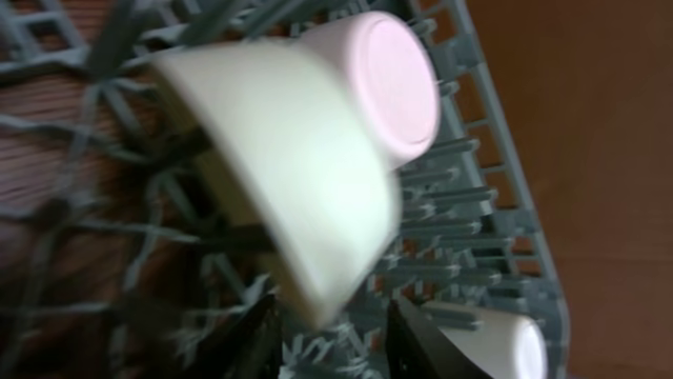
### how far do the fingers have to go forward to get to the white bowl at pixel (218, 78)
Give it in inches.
2.0

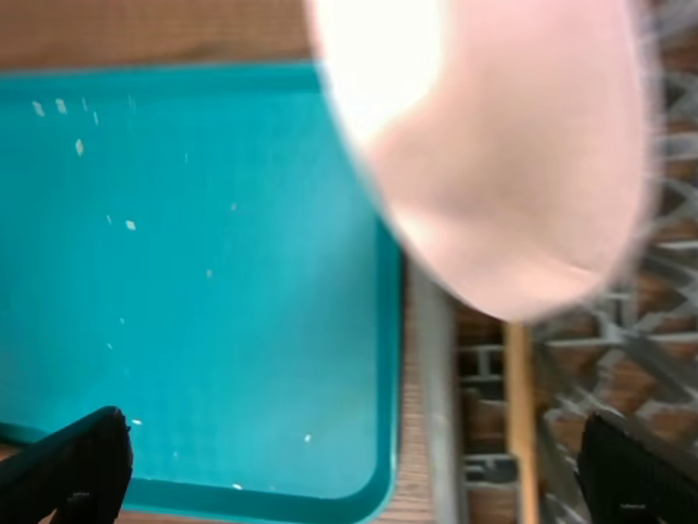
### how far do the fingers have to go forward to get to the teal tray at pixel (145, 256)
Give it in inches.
8.6

